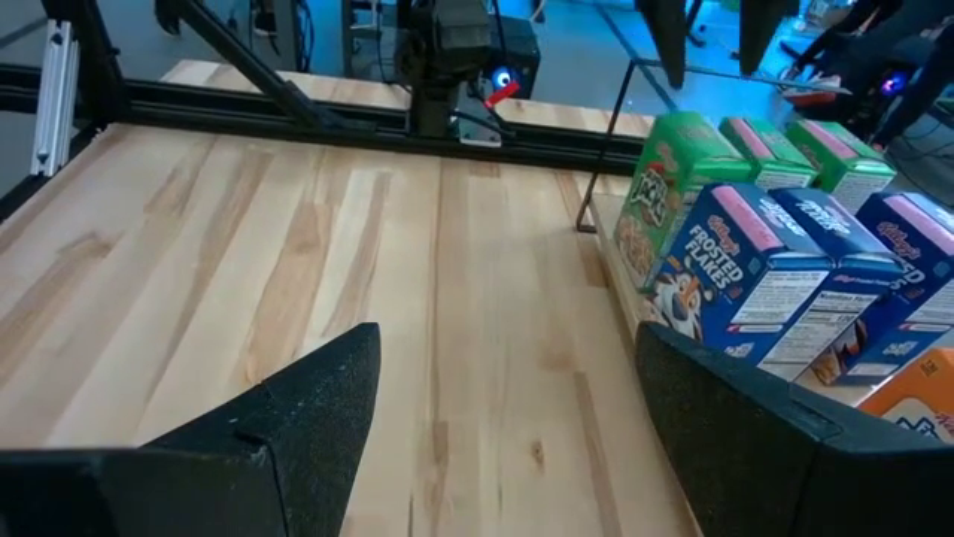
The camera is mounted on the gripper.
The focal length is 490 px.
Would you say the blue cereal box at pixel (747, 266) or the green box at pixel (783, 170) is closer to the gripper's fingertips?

The blue cereal box

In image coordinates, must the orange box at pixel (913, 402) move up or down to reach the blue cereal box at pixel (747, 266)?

Up

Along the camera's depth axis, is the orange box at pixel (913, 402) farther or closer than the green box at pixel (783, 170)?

Closer

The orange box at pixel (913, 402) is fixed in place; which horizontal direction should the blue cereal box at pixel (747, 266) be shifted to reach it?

Right

